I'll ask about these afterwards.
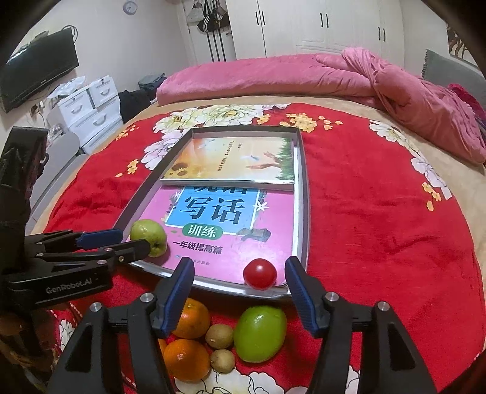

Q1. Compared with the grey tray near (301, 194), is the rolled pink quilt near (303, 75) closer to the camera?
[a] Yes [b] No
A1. b

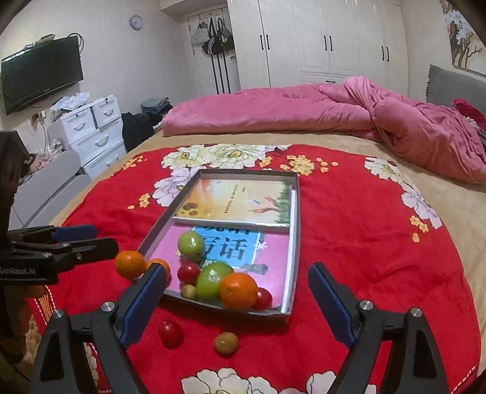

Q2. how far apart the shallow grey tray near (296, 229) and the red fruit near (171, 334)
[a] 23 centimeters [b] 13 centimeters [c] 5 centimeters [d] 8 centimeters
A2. a

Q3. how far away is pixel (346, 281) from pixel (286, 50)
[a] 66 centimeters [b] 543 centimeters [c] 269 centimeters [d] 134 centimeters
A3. c

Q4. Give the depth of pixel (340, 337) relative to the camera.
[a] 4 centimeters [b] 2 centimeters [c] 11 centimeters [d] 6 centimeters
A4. d

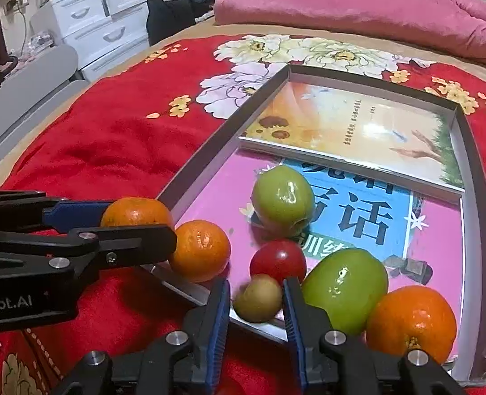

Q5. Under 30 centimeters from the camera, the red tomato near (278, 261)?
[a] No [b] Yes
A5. b

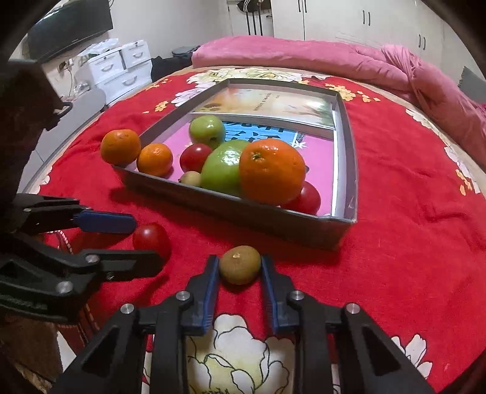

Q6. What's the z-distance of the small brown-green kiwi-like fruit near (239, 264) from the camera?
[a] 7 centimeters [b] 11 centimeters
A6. b

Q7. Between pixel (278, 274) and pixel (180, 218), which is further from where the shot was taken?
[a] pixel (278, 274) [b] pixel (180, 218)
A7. b

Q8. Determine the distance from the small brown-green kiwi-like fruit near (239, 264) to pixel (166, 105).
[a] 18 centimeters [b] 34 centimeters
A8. b

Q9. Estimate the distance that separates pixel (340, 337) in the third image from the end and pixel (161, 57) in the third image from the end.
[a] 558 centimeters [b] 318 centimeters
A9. b

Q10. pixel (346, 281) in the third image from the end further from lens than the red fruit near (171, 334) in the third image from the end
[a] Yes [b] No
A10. a

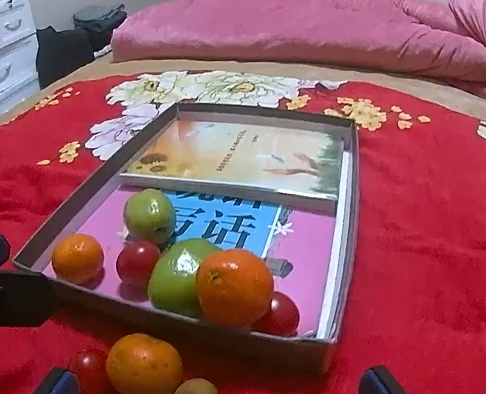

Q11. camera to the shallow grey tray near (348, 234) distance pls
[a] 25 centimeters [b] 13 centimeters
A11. a

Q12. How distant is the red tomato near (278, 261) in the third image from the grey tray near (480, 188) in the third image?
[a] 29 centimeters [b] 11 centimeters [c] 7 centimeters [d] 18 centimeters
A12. d

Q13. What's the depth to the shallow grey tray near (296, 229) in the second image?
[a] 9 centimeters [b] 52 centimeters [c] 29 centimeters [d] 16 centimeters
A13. c

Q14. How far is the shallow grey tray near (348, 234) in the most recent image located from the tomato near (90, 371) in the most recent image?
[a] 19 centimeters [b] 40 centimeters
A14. a

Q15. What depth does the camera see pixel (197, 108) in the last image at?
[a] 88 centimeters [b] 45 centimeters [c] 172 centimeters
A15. b

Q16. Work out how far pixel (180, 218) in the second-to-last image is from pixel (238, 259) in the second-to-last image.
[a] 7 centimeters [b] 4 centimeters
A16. a

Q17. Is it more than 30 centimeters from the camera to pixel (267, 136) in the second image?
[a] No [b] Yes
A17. b

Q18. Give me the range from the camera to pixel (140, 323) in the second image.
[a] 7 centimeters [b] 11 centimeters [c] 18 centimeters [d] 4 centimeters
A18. a

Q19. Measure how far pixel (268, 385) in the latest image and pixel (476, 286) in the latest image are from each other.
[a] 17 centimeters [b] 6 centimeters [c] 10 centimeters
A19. a

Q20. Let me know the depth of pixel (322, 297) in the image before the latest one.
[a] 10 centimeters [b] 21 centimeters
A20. a

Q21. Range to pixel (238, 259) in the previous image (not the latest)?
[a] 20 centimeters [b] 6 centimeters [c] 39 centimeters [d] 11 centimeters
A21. d

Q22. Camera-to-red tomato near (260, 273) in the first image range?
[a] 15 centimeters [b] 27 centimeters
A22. a

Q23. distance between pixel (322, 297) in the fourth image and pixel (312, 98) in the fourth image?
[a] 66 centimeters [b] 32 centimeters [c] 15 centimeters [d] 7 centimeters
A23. b

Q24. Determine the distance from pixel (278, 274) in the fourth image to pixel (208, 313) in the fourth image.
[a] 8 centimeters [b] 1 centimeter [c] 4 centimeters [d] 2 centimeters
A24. c

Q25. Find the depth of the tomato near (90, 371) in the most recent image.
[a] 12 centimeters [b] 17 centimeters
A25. b

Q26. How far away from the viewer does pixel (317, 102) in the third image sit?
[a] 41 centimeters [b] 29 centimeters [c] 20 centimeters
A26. b

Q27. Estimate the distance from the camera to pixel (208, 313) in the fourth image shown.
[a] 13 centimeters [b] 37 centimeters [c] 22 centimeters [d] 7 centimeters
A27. d

